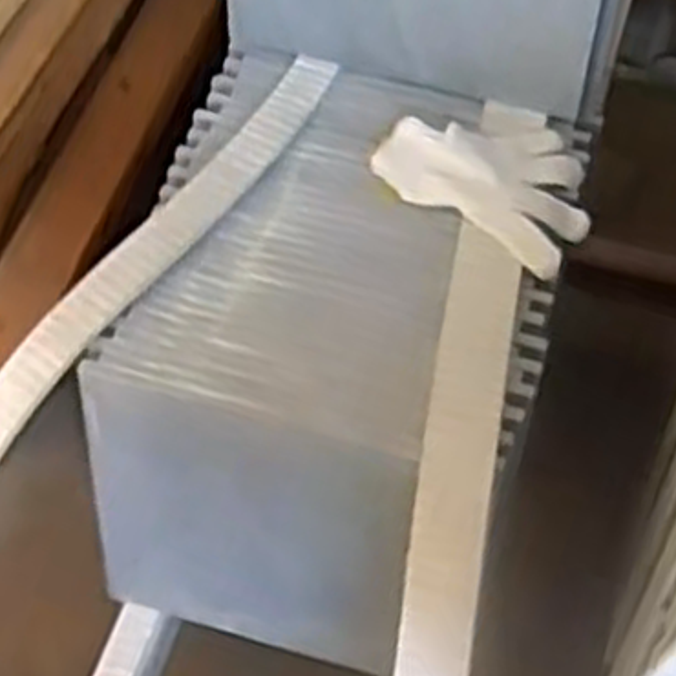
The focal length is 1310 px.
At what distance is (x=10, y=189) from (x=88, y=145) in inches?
6.14

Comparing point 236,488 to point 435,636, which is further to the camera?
point 236,488

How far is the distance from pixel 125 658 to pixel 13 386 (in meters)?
0.305

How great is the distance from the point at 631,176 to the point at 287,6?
21.44 inches

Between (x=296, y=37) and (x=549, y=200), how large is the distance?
0.836 feet

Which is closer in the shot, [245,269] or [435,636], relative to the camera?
[435,636]

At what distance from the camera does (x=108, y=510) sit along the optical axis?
3.357 feet

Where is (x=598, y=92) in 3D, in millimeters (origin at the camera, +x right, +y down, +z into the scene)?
(212, -200, 1053)

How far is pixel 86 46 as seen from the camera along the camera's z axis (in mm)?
1291

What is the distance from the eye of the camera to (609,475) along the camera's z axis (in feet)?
4.269

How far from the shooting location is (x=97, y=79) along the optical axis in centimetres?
137.9

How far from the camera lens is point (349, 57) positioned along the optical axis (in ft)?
3.556

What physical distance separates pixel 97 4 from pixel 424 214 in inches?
17.64

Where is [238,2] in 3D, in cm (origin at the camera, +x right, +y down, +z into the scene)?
(-8.1, -27.5, 108.1)

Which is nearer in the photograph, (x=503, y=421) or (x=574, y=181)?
(x=503, y=421)

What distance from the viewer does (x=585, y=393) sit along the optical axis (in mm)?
1330

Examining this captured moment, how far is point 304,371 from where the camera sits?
0.983m

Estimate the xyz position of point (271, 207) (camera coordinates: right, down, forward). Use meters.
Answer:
(-0.051, -0.102, 1.025)

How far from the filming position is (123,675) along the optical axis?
113.0cm

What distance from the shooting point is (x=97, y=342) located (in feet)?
3.149

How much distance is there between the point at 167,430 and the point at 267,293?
0.126 meters
